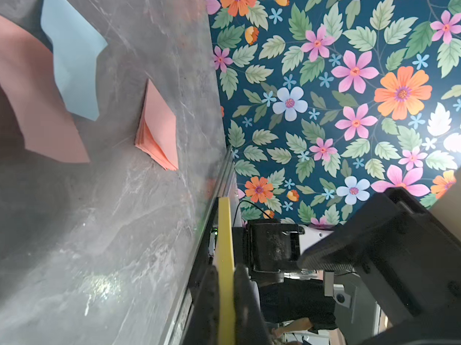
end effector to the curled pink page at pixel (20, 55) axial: 7.9 cm
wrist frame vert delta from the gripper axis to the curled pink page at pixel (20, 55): 6.4 cm up
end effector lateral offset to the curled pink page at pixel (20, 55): 11.6 cm to the left
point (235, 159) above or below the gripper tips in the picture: above
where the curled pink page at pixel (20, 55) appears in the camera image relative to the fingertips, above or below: above
